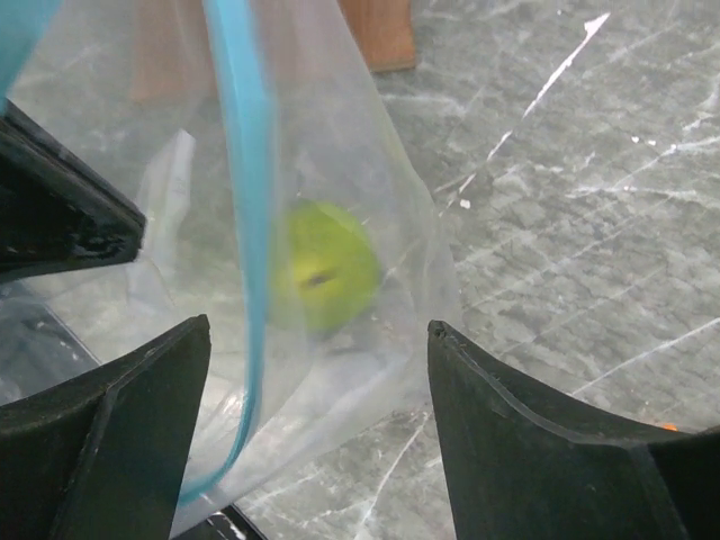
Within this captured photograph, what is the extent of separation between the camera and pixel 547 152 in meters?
0.34

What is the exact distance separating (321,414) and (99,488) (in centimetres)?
25.1

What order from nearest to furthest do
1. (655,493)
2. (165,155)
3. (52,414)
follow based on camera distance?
(655,493) → (52,414) → (165,155)

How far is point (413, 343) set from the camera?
1.066 feet

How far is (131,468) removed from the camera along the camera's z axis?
0.09 m

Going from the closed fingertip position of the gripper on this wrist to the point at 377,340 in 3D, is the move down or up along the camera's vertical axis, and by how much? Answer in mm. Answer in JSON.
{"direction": "down", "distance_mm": 29}

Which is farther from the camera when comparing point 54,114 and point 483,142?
point 54,114

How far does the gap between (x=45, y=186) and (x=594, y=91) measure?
13.86 inches

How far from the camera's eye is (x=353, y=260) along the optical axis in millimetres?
335

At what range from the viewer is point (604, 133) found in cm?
34.1

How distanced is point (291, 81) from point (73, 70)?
198mm

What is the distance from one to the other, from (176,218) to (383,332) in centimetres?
17.7

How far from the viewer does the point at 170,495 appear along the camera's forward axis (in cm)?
11.3

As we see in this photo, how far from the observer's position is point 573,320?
0.32 metres

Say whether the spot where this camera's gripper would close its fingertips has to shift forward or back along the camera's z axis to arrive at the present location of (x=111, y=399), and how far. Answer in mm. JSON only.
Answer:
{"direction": "back", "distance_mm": 65}

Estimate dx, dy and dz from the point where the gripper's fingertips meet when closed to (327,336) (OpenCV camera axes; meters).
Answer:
(-0.008, 0.027, 0.181)

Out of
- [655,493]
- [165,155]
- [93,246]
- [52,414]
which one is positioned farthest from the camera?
[165,155]

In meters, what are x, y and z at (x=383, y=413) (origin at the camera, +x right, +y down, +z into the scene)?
(0.014, 0.093, 0.319)

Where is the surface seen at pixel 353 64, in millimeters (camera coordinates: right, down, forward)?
(-5, -153, 362)

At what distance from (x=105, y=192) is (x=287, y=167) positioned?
24.0cm

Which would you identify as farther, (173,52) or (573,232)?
(173,52)

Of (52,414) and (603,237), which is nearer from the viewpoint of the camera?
(52,414)

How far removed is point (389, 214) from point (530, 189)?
9.7cm

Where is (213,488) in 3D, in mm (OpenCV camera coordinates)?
(-98, 146, 320)

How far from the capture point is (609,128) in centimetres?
34.1

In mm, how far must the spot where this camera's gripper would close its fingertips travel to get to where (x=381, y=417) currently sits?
189

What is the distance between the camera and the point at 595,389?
0.31 m
